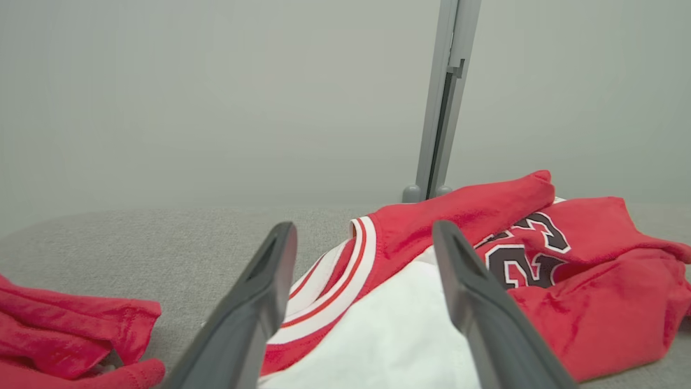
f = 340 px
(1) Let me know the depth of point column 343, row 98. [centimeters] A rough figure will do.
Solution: ~64cm
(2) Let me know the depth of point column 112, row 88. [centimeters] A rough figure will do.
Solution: ~61cm
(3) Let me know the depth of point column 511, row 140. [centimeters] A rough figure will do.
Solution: ~69cm
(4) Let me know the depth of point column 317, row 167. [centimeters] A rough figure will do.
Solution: ~70cm
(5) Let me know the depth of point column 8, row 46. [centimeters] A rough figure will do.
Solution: ~57cm
